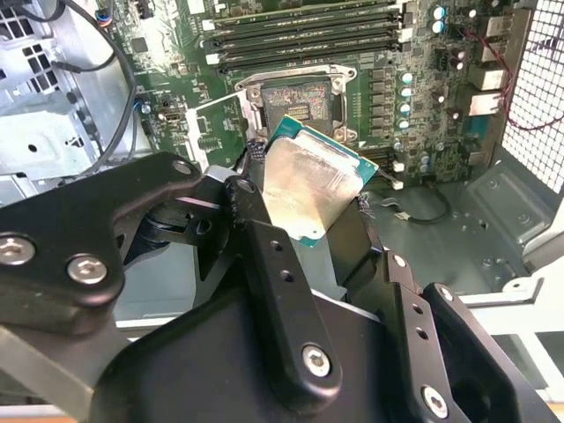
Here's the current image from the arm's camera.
Work out how far pixel 129,211 is from the camera's viewpoint. I need it in mm. Roughly 80 millimeters.
What is the depth value of pixel 332,349 (mm)? Roughly 66 millimeters.
whats closer to the camera pixel 105,231 or pixel 110,91 Pixel 105,231.
Is pixel 300,48 nearer to the point the photo was taken from than pixel 286,202? (Y/N) N.
